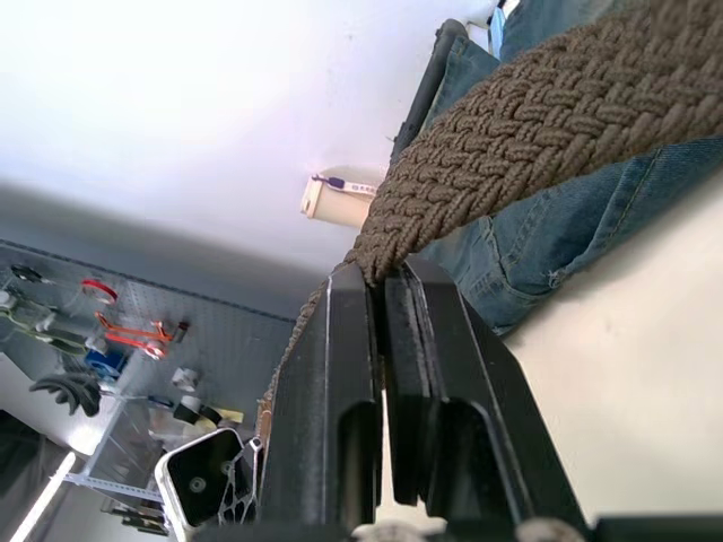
estimated depth of the braided belt at 541,123:
3.0 inches
camera range to the point at 687,62:
2.8 inches
the point at 538,422 or the point at 133,168 in front:
The point at 538,422
range to the point at 185,45:
27.1 inches
